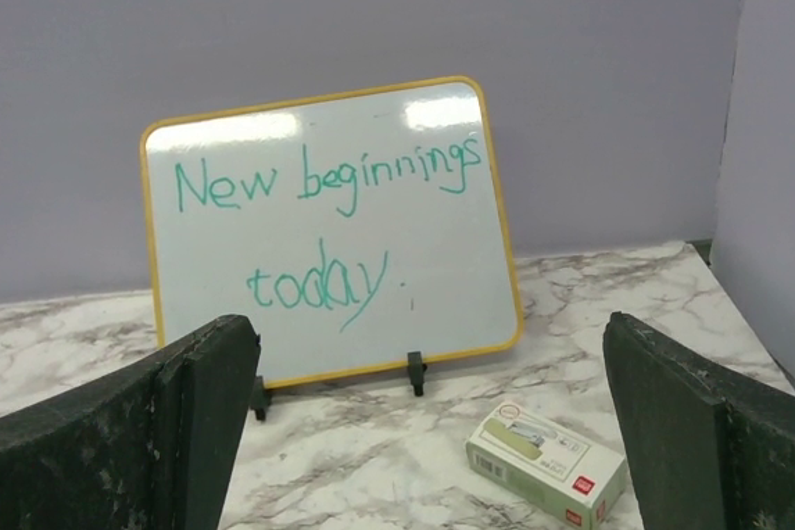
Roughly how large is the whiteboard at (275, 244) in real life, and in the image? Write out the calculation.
Physical size ≈ 34.8 cm
Edges: (150, 264), (502, 210)
Apparent size = √((502 − 150)² + (264 − 210)²) = 356 px
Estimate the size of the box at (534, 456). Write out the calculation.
Physical size ≈ 11.4 cm
Edges: (479, 426), (614, 500)
Apparent size = √((614 − 479)² + (500 − 426)²) = 154 px
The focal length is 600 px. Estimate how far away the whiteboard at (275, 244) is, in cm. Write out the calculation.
Depth = focal length × physical size / apparent size = 600 × 34.8 / 356 = 58.7 cm
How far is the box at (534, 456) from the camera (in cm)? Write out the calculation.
Depth = focal length × physical size / apparent size = 600 × 11.4 / 154 = 44.4 cm
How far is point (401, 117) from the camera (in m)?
0.606
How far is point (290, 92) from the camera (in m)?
0.673
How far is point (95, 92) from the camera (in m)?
0.669
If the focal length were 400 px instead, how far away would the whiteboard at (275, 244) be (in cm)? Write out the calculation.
Depth = focal length × physical size / apparent size = 400 × 34.8 / 356 = 39.1 cm
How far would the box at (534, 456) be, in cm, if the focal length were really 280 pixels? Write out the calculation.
Depth = focal length × physical size / apparent size = 280 × 11.4 / 154 = 20.7 cm
